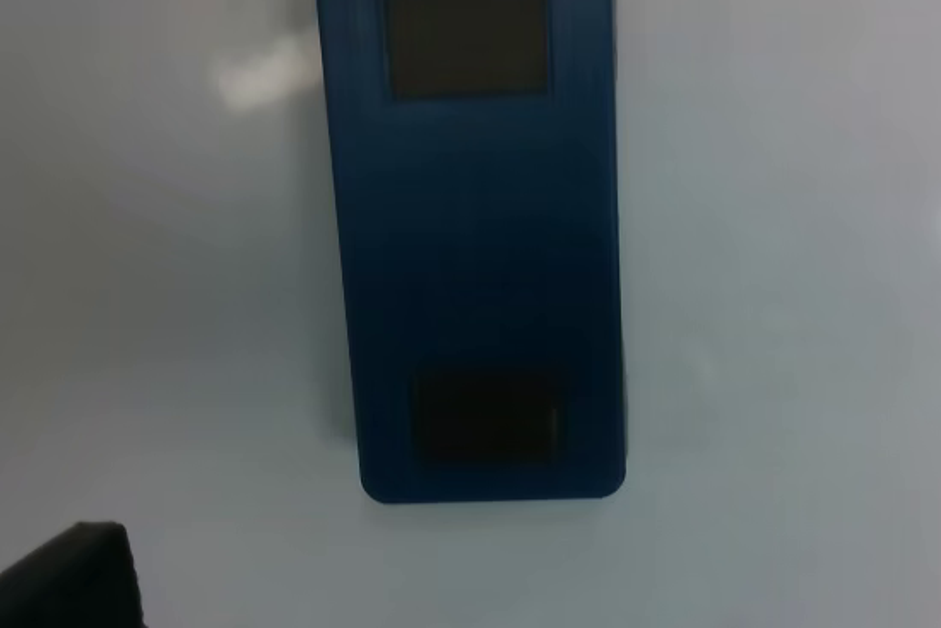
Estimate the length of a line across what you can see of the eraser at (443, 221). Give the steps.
Actual size ≈ 5.3 cm
Endpoints: (337, 224), (616, 217)
Apparent size = √((616 − 337)² + (224 − 217)²) = 279 px
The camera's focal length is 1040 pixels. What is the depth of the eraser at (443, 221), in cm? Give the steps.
Distance from the camera = focal length × actual size ÷ apparent size = 1040 × 5.3 ÷ 279 = 19.8 cm
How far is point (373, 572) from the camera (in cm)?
23.3
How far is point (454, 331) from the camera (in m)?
0.200
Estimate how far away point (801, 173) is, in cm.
21.6
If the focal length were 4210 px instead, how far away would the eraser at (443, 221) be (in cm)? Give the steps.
Distance from the camera = focal length × actual size ÷ apparent size = 4210 × 5.3 ÷ 279 = 80.0 cm
